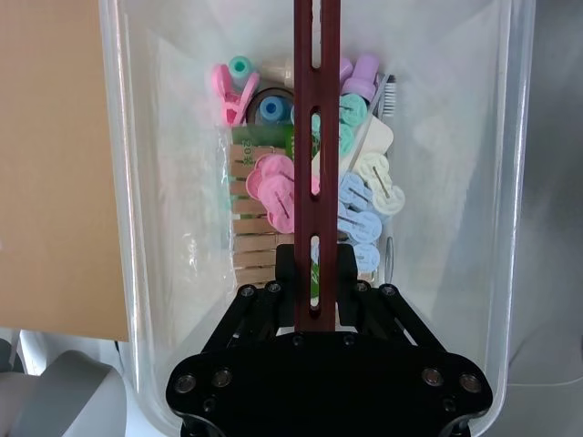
[request] Which would the camera see as farther away: the point at (538, 263) or the point at (16, 159)?
[reply] the point at (538, 263)
[request] Find how much deeper the point at (75, 348) is than the point at (69, 224) in this image.
[reply] 24.2 cm
[request] Range to the point at (576, 306)?
[reply] 104.1 cm
[request] For this image, determine the depth of the point at (73, 198).
[reply] 42.2 cm
[request] If I'm looking through this camera, how far away is the point at (40, 297)?
[reply] 48.4 cm
[request] Calculate the distance from the point at (576, 306) to the point at (538, 263).
[reply] 19.3 cm
